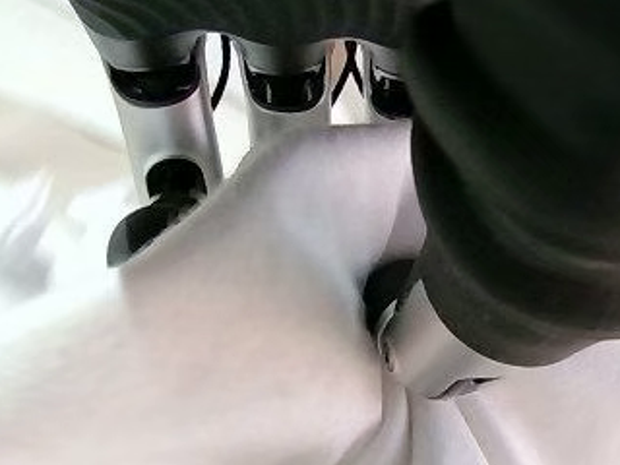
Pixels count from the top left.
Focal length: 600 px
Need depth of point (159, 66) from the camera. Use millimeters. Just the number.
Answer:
114
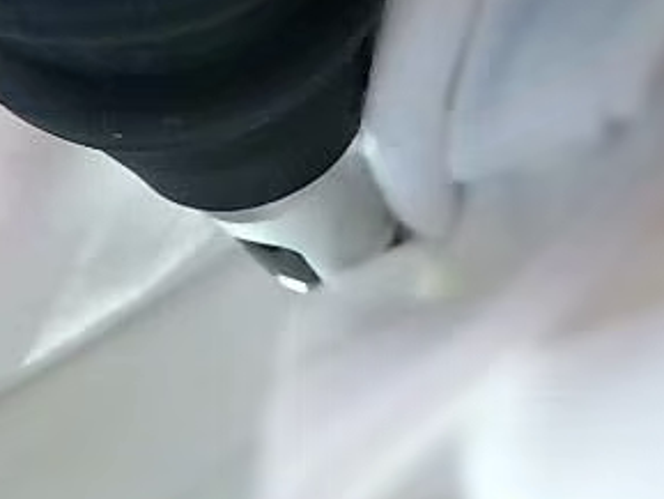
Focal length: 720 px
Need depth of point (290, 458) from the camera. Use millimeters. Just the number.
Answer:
91
